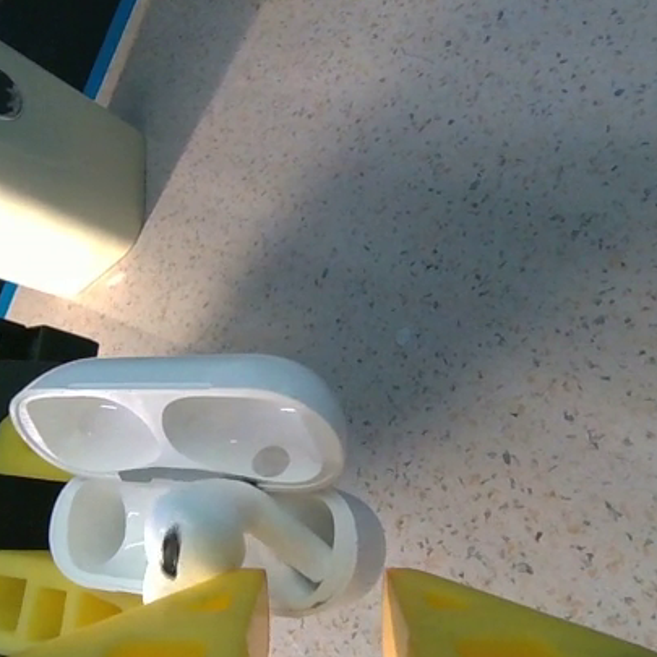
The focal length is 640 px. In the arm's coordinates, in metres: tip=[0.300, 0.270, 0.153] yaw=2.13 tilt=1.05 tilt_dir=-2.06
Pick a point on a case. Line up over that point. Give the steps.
Case: pixel (343, 557)
Where the gripper would land: (360, 602)
Gap right in the image ≈ -0.002 m
Gap up in the image ≈ 0.007 m
Image right, in the arm's axes = (cos(yaw), sin(yaw)) = (cos(2.13), sin(2.13)) = (-0.531, 0.848)
Image up, in the arm's axes = (-sin(yaw), cos(yaw)) = (-0.848, -0.531)
Move = gap right · image right + gap up · image up = -0.002 · (-0.531, 0.848) + 0.007 · (-0.848, -0.531) = (-0.005, -0.005) m
Goal = tip + move = (0.300, 0.270) + (-0.005, -0.005) = (0.295, 0.265) m
Distance to move = √((-0.005)² + (-0.005)²) = 0.007 m
Already lined up (within 0.02 m)? 0.007 < 0.02, so yes
